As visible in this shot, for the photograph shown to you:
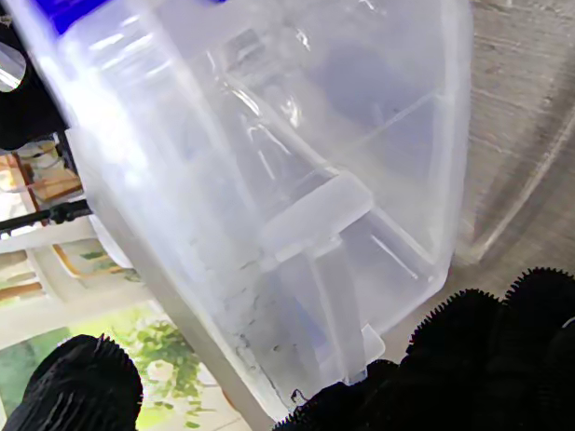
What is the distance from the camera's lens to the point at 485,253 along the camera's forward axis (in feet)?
0.530

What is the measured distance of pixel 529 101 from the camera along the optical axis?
132mm

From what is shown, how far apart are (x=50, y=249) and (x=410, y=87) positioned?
2.708ft

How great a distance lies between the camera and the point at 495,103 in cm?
14.1

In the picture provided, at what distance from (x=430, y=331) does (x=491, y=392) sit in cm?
2.1

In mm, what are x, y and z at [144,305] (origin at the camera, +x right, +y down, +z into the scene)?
(-194, 123, 686)

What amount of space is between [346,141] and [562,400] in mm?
118

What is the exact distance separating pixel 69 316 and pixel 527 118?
66.8cm

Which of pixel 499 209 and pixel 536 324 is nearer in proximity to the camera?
pixel 536 324

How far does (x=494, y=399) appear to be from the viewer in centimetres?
9.8

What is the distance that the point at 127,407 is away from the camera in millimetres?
95

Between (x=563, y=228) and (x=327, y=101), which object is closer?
(x=563, y=228)

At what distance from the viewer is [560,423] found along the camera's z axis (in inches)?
3.48

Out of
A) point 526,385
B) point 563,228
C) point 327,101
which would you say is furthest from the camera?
point 327,101

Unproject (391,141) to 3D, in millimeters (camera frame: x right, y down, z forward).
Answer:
(35, -25, 171)

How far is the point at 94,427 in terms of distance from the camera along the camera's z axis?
0.087m

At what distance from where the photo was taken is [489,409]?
0.097 m

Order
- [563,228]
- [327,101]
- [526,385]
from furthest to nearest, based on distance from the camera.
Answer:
[327,101] > [563,228] > [526,385]

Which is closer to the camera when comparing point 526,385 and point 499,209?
point 526,385

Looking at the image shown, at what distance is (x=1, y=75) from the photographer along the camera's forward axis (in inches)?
6.33

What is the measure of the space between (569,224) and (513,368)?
0.167 feet

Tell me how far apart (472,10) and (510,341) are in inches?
3.38

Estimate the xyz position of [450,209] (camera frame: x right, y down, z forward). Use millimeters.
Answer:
(52, -2, 164)
